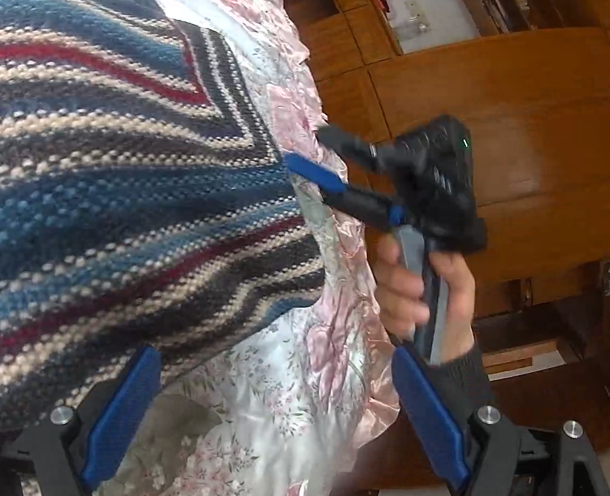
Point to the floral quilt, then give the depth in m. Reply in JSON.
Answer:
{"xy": [252, 419], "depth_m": 0.228}

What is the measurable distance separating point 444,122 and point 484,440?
0.898 ft

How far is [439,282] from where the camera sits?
26.7 cm

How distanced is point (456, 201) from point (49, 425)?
10.15 inches

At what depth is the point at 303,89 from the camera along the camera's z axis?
0.516 metres

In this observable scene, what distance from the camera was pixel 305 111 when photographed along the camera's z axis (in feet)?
1.617

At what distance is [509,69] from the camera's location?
1.106m

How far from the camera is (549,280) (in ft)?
4.518

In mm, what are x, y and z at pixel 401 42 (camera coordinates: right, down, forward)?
(610, -1252, 1689)

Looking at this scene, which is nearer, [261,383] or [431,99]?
[261,383]

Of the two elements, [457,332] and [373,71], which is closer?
[457,332]

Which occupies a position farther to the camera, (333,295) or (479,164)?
(479,164)

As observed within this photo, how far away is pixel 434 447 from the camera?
0.075m

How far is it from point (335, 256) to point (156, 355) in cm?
37.2

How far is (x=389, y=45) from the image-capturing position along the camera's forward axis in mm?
1278

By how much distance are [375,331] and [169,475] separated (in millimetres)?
459

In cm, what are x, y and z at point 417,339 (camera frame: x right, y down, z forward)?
(9.5, 7.5, 25.9)

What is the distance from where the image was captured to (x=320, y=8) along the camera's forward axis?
4.375ft
